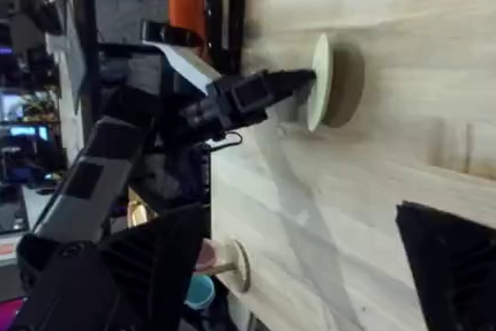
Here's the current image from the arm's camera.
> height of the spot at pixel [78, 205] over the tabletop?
Its height is 286 millimetres.
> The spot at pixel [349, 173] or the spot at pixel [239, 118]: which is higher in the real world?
The spot at pixel [239, 118] is higher.
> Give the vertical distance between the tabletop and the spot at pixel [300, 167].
Its height is 0 millimetres.
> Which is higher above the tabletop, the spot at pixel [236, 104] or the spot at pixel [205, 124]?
It's the spot at pixel [205, 124].
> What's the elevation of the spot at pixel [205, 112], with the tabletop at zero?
It's 121 millimetres up.
